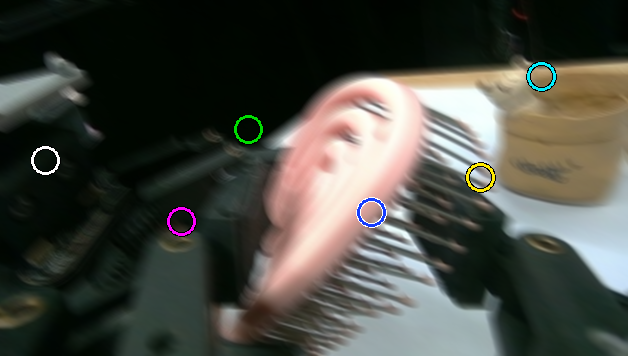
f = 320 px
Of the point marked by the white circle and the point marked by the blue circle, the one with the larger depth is the point marked by the white circle.
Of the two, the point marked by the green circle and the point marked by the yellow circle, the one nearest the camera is the point marked by the yellow circle.
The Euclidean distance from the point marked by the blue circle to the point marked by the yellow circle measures 27.8 cm.
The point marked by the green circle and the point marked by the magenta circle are 117.9 cm apart.
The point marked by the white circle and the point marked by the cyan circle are 31.4 cm apart.
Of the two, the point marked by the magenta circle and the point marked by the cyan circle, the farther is the point marked by the cyan circle.
